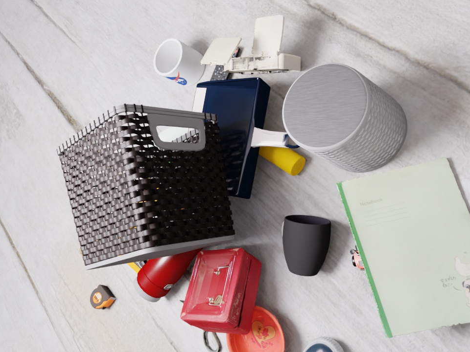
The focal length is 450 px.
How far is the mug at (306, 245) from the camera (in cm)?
84.6
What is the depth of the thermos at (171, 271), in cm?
103.5
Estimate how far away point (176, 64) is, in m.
1.062
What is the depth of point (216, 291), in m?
0.854
